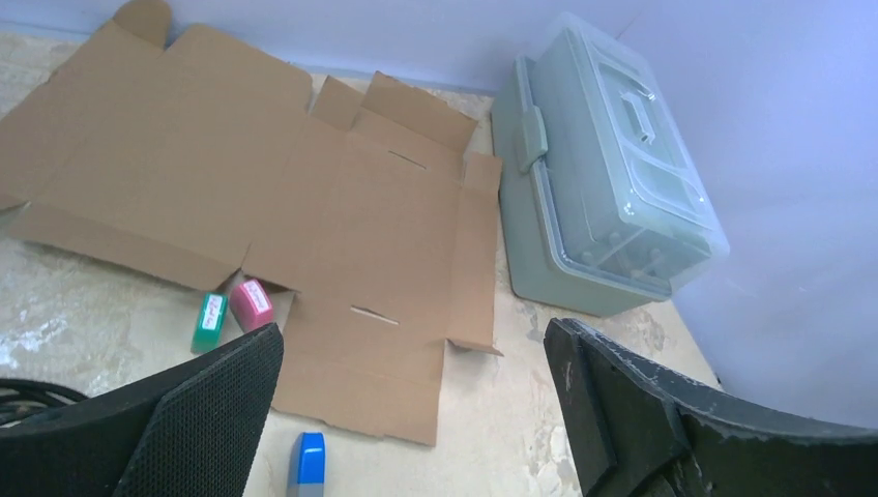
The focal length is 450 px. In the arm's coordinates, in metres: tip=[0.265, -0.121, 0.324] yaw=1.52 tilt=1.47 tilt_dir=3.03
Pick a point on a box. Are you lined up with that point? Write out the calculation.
Box: pixel (614, 232)
Spot straight below the gripper: (264, 469)
Gap right in the picture ~ 0.290 m
Gap up in the picture ~ 0.232 m
Picture right, in the arm's axes = (cos(yaw), sin(yaw)) = (cos(1.52), sin(1.52)) = (0.051, 0.999)
Picture up, in the arm's axes = (-sin(yaw), cos(yaw)) = (-0.999, 0.051)
Move = gap right * picture right + gap up * picture up = 0.290 * (0.051, 0.999) + 0.232 * (-0.999, 0.051) = (-0.217, 0.302) m
New position = tip + move = (0.265, -0.121) + (-0.217, 0.302) = (0.048, 0.181) m
Distance to move = sqrt((-0.217)**2 + 0.302**2) = 0.372 m
Lined up (within 0.02 m)? 0.372 >= 0.02, so no
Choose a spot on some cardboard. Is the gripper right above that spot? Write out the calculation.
Cardboard: pixel (178, 170)
Spot straight below the gripper: (264, 469)
Gap right in the picture ~ -0.151 m
Gap up in the picture ~ 0.279 m
Picture right, in the arm's axes = (cos(yaw), sin(yaw)) = (cos(1.52), sin(1.52)) = (0.051, 0.999)
Picture up, in the arm's axes = (-sin(yaw), cos(yaw)) = (-0.999, 0.051)
Move = gap right * picture right + gap up * picture up = -0.151 * (0.051, 0.999) + 0.279 * (-0.999, 0.051) = (-0.286, -0.137) m
New position = tip + move = (0.265, -0.121) + (-0.286, -0.137) = (-0.021, -0.258) m
Distance to move = sqrt((-0.286)**2 + (-0.137)**2) = 0.317 m
Lined up (within 0.02 m)? 0.317 >= 0.02, so no
